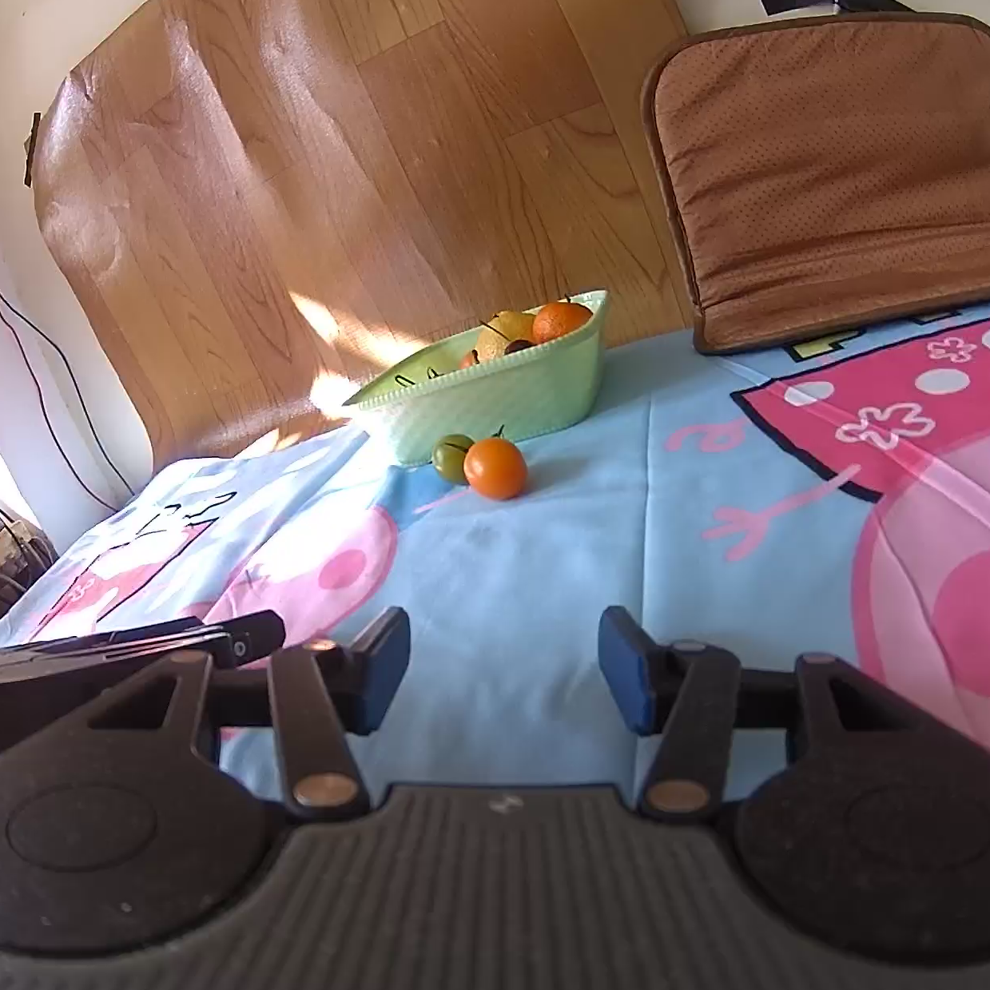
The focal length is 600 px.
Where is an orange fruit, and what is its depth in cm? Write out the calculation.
Position in the image: (495, 469)
Endpoints: (463, 468), (526, 468)
Apparent size = 526 - 463 = 63 px
True size ~ 3.1 cm
Distance = focal length * true size / apparent size = 600 * 3.1 / 63 = 29.5 cm
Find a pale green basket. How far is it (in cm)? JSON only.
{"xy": [539, 390], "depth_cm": 33.4}
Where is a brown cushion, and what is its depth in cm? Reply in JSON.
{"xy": [850, 170], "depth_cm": 37.7}
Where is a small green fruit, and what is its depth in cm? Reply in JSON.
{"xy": [451, 451], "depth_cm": 32.3}
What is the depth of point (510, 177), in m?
0.467
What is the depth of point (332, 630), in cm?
24.4
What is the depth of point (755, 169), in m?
0.400
